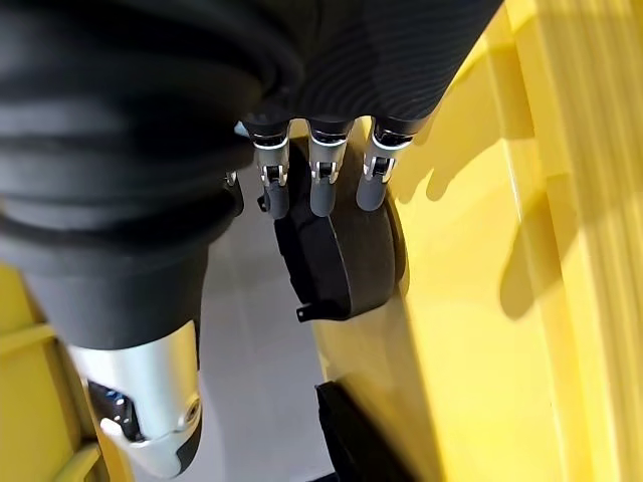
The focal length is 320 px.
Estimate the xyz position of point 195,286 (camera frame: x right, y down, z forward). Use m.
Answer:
(-0.023, 0.006, 0.066)

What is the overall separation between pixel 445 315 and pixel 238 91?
0.579ft

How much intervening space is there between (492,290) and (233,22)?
0.148m

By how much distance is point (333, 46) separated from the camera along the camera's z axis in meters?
0.062

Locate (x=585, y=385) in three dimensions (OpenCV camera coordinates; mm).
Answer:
(98, 46, 112)

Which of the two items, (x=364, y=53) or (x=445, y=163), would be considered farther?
(x=445, y=163)

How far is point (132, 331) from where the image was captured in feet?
0.203

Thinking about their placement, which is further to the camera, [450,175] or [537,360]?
[450,175]

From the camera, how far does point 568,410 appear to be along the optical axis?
0.121m

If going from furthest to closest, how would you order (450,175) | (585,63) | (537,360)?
(450,175) → (537,360) → (585,63)

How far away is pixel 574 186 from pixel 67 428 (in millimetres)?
659

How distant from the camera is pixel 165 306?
0.062 m

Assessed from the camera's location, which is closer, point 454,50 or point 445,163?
point 454,50

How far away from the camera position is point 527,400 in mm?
140

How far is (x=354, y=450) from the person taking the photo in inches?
14.34

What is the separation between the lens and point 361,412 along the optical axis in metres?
0.432

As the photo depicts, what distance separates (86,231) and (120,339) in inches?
0.95

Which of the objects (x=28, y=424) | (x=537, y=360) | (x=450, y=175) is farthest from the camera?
(x=28, y=424)

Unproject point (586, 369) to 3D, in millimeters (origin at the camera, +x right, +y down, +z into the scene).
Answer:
(97, 39, 110)

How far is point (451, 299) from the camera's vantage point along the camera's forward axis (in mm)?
178

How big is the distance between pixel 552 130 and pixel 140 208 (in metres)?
0.122

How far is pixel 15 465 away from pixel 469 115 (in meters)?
0.572

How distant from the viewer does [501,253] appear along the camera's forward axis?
0.135m
